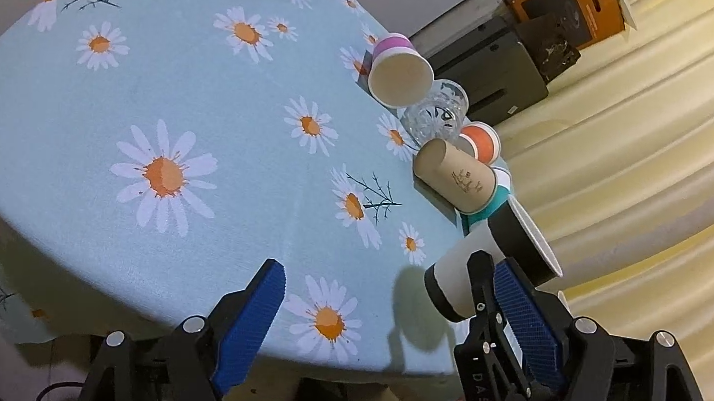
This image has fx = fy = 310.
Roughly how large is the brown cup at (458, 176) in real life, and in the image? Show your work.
True size ≈ 10.3 cm
Edge pixels: (422, 147), (489, 201)
Size in the image = √((489 - 422)² + (201 - 147)²) = 86 px
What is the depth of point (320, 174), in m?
0.235
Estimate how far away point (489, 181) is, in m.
0.358
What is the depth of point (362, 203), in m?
0.260
